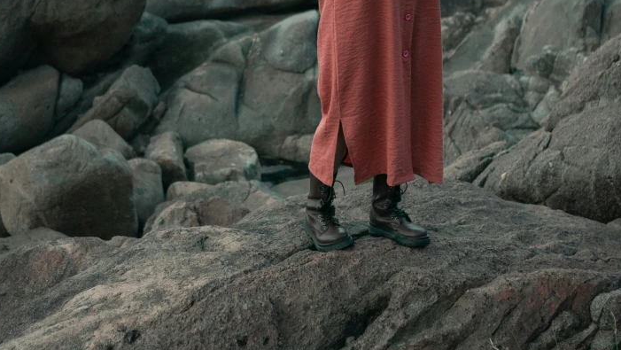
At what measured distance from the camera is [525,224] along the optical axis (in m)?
4.90

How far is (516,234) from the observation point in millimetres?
4564

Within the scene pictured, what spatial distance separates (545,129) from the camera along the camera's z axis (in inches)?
250

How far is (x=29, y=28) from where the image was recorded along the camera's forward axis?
12.1 metres

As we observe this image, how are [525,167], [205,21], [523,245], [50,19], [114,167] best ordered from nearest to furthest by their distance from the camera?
[523,245], [525,167], [114,167], [50,19], [205,21]

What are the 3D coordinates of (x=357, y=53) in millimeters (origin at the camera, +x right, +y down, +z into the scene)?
(224, -578, 3681)

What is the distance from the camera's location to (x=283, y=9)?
15747 millimetres

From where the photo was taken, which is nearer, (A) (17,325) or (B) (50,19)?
(A) (17,325)

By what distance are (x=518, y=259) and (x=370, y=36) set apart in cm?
146

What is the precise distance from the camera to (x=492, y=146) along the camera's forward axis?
7.01 m

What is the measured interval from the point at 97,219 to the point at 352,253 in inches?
233

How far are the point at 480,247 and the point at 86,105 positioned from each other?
34.1ft

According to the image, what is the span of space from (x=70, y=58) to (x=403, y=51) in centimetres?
1037

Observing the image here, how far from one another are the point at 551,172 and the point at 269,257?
274 centimetres

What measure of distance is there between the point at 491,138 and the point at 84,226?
5301 millimetres

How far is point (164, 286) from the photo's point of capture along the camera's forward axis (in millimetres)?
3749

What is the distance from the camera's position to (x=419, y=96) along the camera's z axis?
12.8 ft

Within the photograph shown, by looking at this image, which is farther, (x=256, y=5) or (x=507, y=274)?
(x=256, y=5)

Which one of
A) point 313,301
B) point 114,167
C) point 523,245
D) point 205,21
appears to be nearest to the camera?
point 313,301

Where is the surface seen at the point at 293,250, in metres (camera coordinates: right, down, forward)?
(-0.09, 0.39, 4.05)

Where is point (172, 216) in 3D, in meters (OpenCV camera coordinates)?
(-1.37, 0.41, 7.69)

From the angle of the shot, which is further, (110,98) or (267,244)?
(110,98)

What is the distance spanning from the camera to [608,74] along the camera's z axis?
5.88 metres
